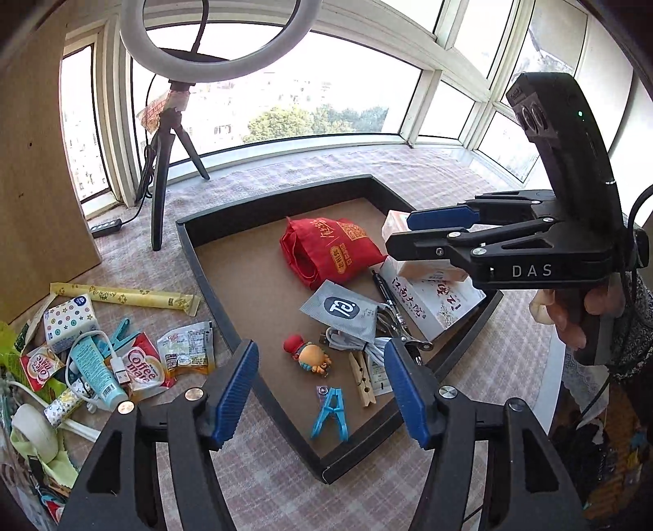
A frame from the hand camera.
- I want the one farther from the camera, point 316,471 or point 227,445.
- Point 227,445
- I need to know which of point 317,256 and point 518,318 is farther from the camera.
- Point 518,318
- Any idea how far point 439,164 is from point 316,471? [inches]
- About 36.4 inches
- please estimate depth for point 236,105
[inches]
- About 15.7 inches
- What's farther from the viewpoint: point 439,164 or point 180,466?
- Point 439,164
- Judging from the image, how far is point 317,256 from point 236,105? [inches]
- About 14.9 inches
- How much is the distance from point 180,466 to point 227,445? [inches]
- About 7.0 inches
